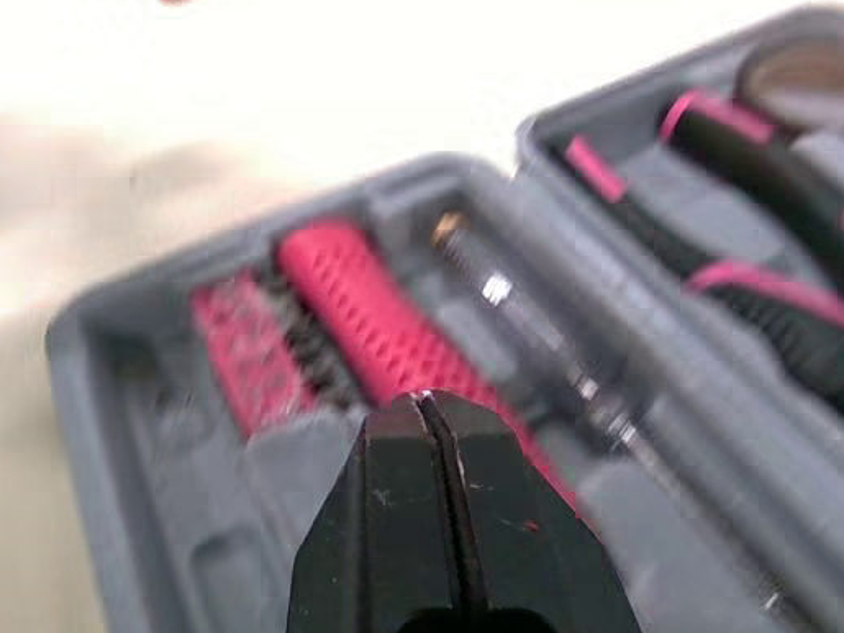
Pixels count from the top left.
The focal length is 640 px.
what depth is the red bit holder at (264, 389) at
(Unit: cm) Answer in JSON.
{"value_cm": 14.1}

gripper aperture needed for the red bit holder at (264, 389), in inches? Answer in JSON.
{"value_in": 0.7}

